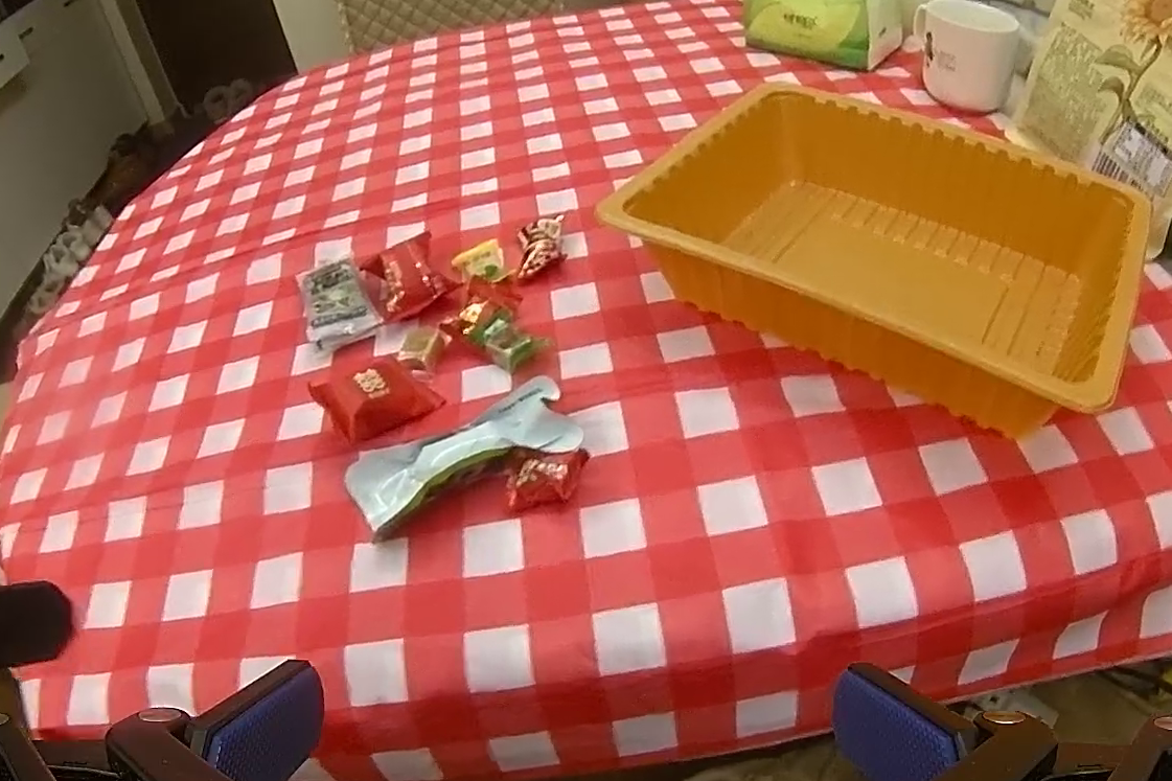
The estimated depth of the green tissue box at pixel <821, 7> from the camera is 60.6cm.
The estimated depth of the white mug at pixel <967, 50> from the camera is 52.1cm.
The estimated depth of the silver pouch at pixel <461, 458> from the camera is 36.8cm.
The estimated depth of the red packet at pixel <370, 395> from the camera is 40.4cm.
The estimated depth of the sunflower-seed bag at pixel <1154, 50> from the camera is 36.9cm.
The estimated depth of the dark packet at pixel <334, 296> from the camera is 47.8cm.
